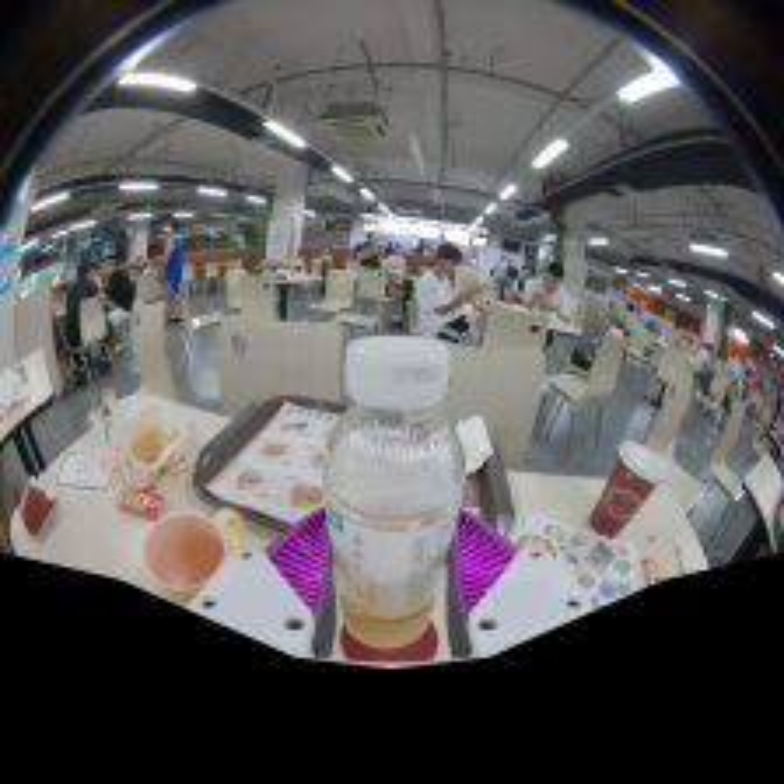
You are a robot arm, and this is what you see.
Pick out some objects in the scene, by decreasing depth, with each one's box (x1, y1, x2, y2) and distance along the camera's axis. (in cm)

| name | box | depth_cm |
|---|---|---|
| beige chair | [136, 273, 164, 304] | 353.4 |
| beige chair | [308, 270, 354, 315] | 347.8 |
| beige chair | [224, 270, 245, 312] | 309.6 |
| beige chair | [242, 273, 280, 322] | 198.5 |
| beige chair | [483, 301, 550, 350] | 160.7 |
| beige chair | [542, 329, 623, 448] | 154.8 |
| beige chair | [133, 301, 178, 399] | 94.6 |
| beige chair | [220, 315, 343, 416] | 73.4 |
| beige chair | [444, 346, 546, 469] | 71.3 |
| white napkin | [455, 416, 494, 472] | 47.6 |
| colorful printed paper | [206, 402, 340, 525] | 39.7 |
| dark serving tray | [192, 396, 514, 658] | 39.6 |
| red paper cup | [592, 441, 668, 539] | 27.9 |
| pink cup | [144, 511, 245, 592] | 20.2 |

